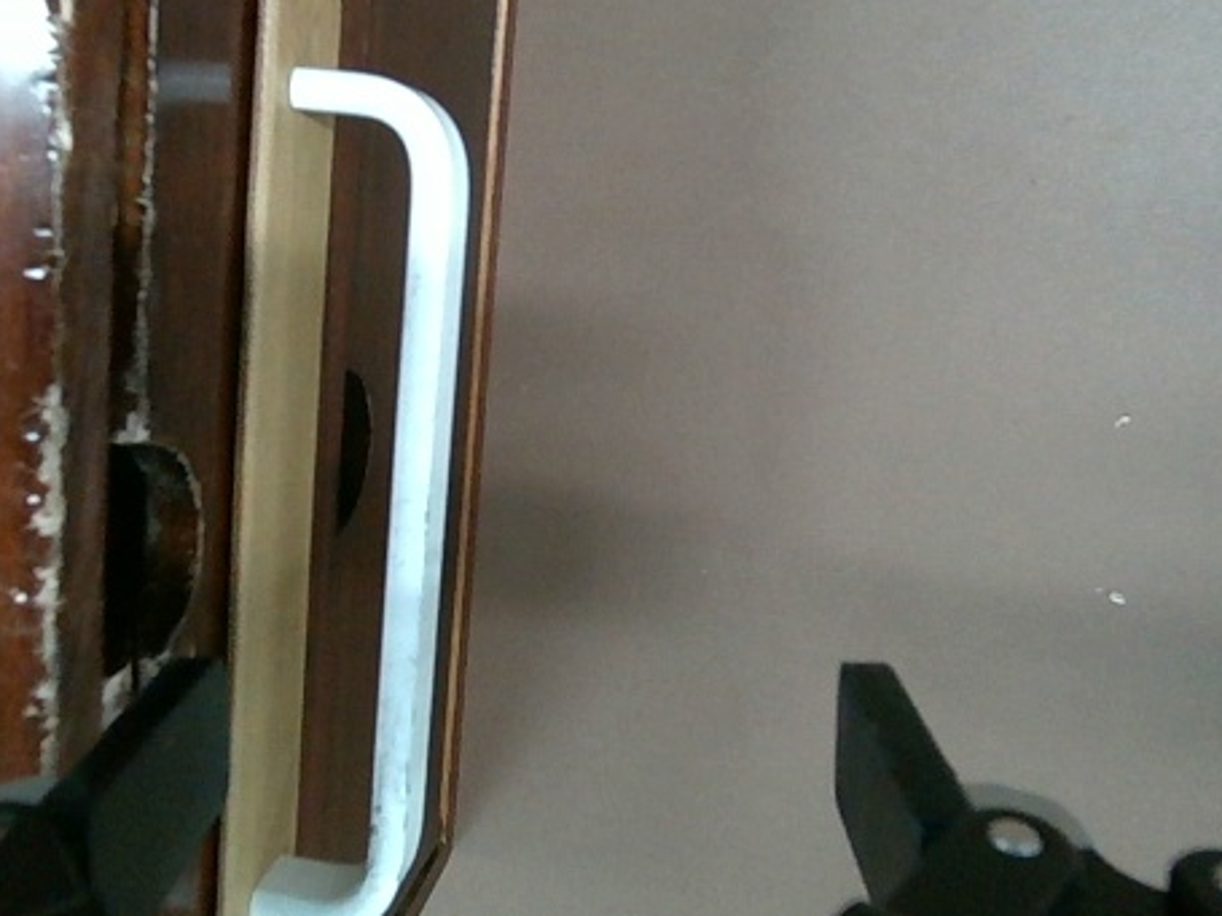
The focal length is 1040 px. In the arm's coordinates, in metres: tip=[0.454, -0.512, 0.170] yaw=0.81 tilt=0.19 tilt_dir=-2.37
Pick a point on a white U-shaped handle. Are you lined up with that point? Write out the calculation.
White U-shaped handle: at (304, 895)
Where the gripper would land: (668, 468)
Offset right in the picture ≈ -0.054 m
Offset up in the picture ≈ -0.051 m
Picture right, in the arm's axes = (cos(yaw), sin(yaw)) = (cos(0.81), sin(0.81)) = (0.689, 0.724)
Picture up, in the arm's axes = (-sin(yaw), cos(yaw)) = (-0.724, 0.689)
Move = offset right × picture right + offset up × picture up = -0.054 × (0.689, 0.724) + (-0.051) × (-0.724, 0.689) = (0.000, -0.074) m
Goal = tip + move = (0.454, -0.512) + (0.000, -0.074) = (0.454, -0.586) m
Distance to move = √(0.000² + (-0.074)²) = 0.074 m
Lined up (within 0.02 m)? 0.074 ≥ 0.02, so no
